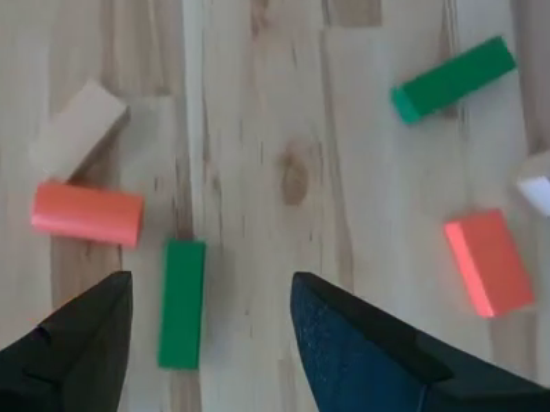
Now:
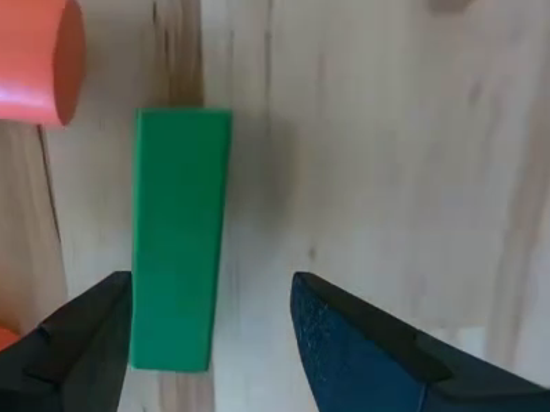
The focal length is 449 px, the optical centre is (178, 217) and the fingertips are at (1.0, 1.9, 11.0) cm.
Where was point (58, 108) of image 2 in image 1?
[136, 238]
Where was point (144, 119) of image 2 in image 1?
[169, 245]
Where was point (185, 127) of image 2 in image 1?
[186, 249]
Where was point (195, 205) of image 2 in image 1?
[191, 280]
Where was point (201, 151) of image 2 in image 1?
[193, 257]
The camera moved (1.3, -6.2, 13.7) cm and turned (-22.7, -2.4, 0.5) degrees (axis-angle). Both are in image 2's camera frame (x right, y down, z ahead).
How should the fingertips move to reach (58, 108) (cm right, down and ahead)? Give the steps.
Match in image 1: (136, 238)
Lens distortion: small
Corrected for the turn = (136, 238) rotated by (22.7, 2.4, -0.5) degrees = (153, 54)
Disparity in x = 153 - 58 = 95 px
Pixels from centre = 153 - 178 = -25 px
Depth = (focal length * move right - pixels from centre * move ahead) / disparity = (449 * 1.3 - (-25) * 13.7) / 95 = (583.7 - (-342.5)) / 95 = 926.2 / 95 = 9.7 cm
Right of the camera = (x - centre x) * depth / focal length = (58 - 178) * 9.7 / 449 = -2.6 cm
Down from the camera = (y - centre y) * depth / focal length = (108 - 217) * 9.7 / 449 = -2.4 cm
From the fingertips = (right, down, depth) - fingertips = (-2.6, -2.4, 9.7) - (1.0, 1.9, 11.0) = (-3.6, -4.3, -1.3) cm
Between the fingers? no
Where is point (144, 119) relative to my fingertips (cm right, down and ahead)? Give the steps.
Match in image 1: (169, 245)
Lens distortion: small
Corrected for the turn = (169, 245) rotated by (22.7, 2.4, -0.5) degrees = (188, 61)
Disparity in y = 61 - 119 = -58 px
Pixels from centre = 61 - 217 = -156 px
Depth = (focal length * move down - pixels from centre * move ahead) / disparity = (449 * (-6.2) - (-156) * 13.7) / (-58) = (-2783.8 - (-2137.2)) / (-58) = -646.6 / (-58) = 11.1 cm
Right of the camera = (x - centre x) * depth / focal length = (144 - 178) * 11.1 / 449 = -0.8 cm
Down from the camera = (y - centre y) * depth / focal length = (119 - 217) * 11.1 / 449 = -2.4 cm
From the fingertips = (right, down, depth) - fingertips = (-0.8, -2.4, 11.1) - (1.0, 1.9, 11.0) = (-1.8, -4.3, 0.1) cm
Between the fingers? no
